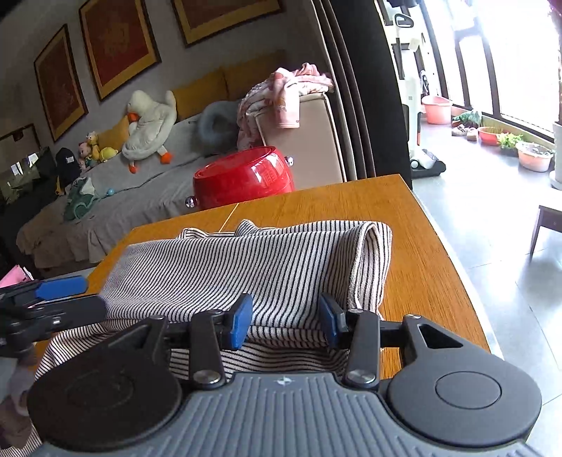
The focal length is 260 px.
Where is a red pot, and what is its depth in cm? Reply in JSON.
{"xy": [254, 173], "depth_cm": 59.3}
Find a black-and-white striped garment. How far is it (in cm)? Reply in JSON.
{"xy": [196, 272], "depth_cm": 22.6}
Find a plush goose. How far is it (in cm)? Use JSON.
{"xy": [149, 134], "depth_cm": 147.7}
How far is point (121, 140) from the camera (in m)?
1.670
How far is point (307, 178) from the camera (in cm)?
88.1
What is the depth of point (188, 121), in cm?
145.3
